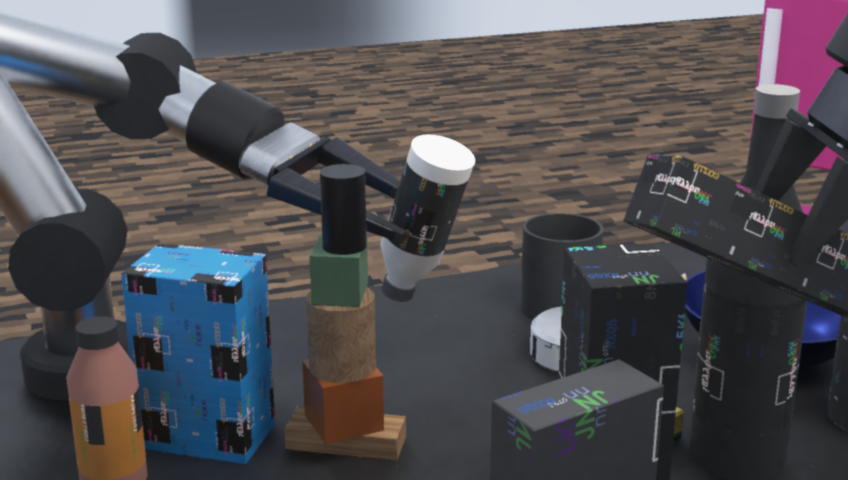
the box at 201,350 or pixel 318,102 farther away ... pixel 318,102
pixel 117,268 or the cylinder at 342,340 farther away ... pixel 117,268
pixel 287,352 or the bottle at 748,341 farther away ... pixel 287,352
